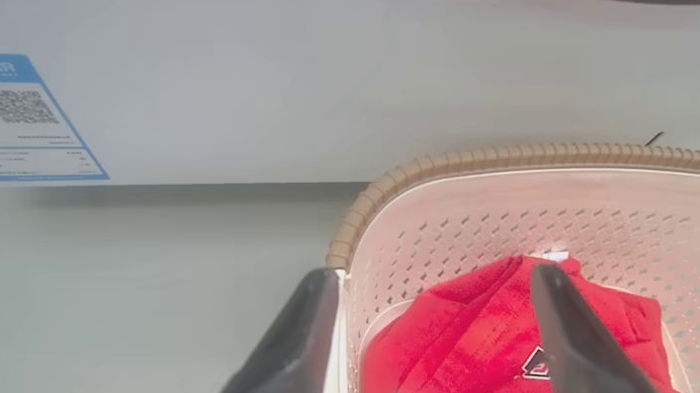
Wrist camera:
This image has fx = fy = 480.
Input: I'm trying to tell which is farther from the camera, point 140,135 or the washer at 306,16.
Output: Point 140,135.
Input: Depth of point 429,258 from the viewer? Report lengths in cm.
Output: Around 28.3 cm.
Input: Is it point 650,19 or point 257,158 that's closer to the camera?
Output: Point 650,19.
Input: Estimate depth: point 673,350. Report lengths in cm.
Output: Around 31.4 cm.
